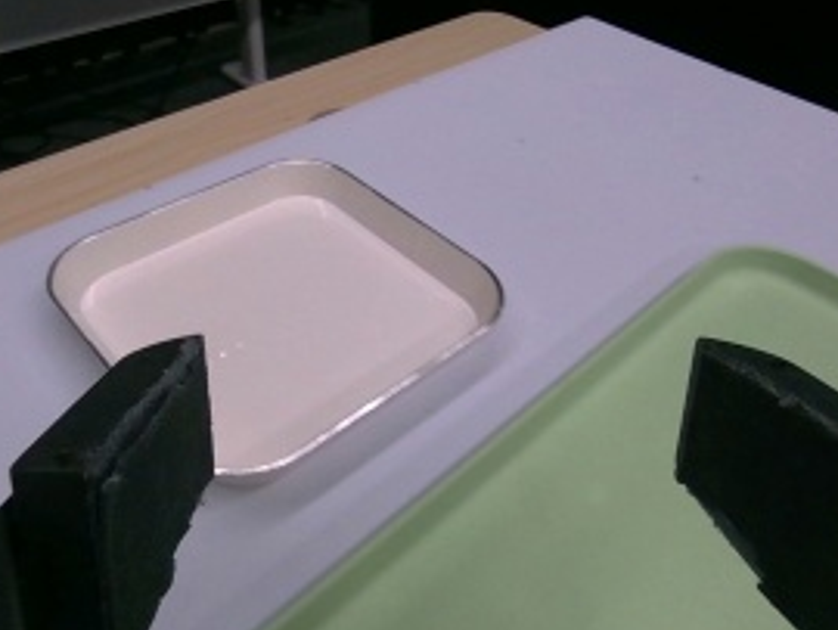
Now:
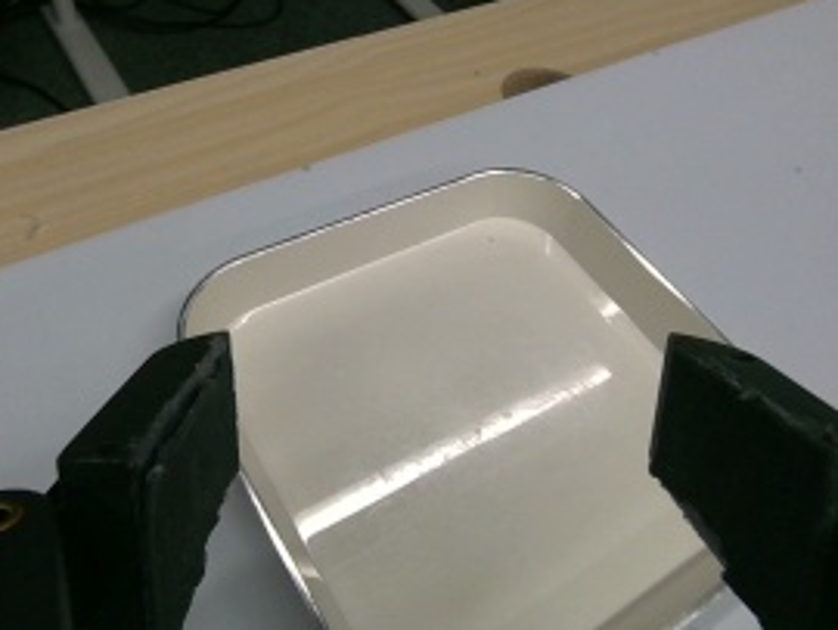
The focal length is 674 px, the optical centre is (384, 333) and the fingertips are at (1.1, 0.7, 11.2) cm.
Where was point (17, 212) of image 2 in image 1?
out of view
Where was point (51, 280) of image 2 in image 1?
out of view
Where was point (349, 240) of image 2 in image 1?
[175, 218]
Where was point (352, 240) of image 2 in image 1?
[178, 218]
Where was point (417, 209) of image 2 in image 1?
[226, 193]
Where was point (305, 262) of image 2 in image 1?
[143, 237]
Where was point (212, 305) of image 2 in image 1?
[71, 273]
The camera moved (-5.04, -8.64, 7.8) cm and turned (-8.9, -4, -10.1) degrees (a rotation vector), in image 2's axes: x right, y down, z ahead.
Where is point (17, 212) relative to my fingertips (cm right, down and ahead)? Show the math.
Match in image 1: out of view, so can't triangulate
Depth by eye: about 26.2 cm
Right of the camera: about -14.4 cm
Down from the camera: about -4.8 cm
From the fingertips = (right, down, depth) - fingertips = (-14.4, -4.8, 26.2) - (1.1, 0.7, 11.2) = (-15.5, -5.5, 15.0) cm
Would closing now pinch that exact spot? no
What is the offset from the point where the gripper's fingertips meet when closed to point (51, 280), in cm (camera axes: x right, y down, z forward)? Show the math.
Match in image 1: out of view, so can't triangulate
Depth by eye: about 22.7 cm
Right of the camera = (x - centre x) * depth / focal length = (51 - 384) * 22.7 / 674 = -11.2 cm
Down from the camera = (y - centre y) * depth / focal length = (280 - 333) * 22.7 / 674 = -1.8 cm
From the fingertips = (right, down, depth) - fingertips = (-11.2, -1.8, 22.7) - (1.1, 0.7, 11.2) = (-12.3, -2.5, 11.5) cm
Would closing now pinch that exact spot? no
